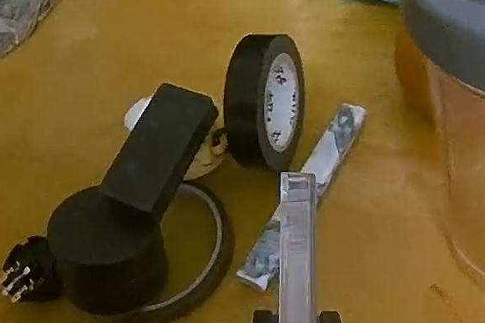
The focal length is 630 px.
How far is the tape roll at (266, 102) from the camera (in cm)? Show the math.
Real size ≈ 6.7 cm
Opposite edges: (260, 168), (266, 35)
Apparent size = √((266 − 260)² + (168 − 35)²) = 133 px
Depth = focal length × real size / apparent size = 630 × 6.7 / 133 = 31.7 cm
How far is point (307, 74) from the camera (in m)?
0.39
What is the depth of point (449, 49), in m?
0.16
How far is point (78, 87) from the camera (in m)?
0.44
